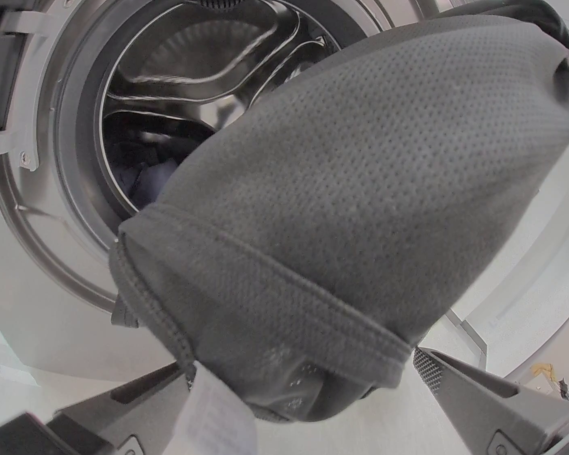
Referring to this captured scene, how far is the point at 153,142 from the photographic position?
0.375m

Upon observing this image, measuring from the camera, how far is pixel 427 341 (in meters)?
1.080

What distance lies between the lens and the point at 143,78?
30.7 centimetres

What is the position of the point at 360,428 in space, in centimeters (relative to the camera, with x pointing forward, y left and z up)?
(42.0, -20.2, -57.3)

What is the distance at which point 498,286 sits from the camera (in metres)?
1.374

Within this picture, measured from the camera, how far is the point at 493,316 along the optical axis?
140.2 cm

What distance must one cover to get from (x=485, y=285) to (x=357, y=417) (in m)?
1.961

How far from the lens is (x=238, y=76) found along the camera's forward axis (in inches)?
13.61

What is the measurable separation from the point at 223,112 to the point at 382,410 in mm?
937

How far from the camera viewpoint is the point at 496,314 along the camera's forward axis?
54.54 inches

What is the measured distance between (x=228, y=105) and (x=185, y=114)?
81 millimetres

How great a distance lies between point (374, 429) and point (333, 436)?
167 millimetres

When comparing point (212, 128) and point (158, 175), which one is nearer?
point (158, 175)

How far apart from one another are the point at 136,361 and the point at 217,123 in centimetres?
43.6

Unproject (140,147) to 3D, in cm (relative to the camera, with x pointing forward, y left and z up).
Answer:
(36.4, 28.2, 15.8)

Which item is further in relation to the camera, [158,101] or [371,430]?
[371,430]

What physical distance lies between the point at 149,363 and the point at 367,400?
2.103 ft

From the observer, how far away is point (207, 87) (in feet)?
1.119

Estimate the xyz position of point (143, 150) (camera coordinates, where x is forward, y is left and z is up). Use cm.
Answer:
(36.7, 27.5, 15.2)

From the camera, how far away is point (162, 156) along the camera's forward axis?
1.293 ft
